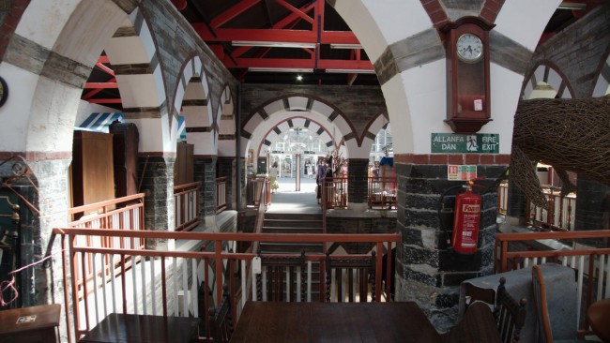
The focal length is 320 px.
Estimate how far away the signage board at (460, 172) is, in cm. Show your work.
Opposite edges: (447, 172), (477, 173)
Actual span ≈ 23.8 cm
Span in the image = √((477 − 447)² + (173 − 172)²) = 30 px
Distance = focal length × actual span ÷ span in the image = 320 × 23.8 ÷ 30 = 253.9 cm
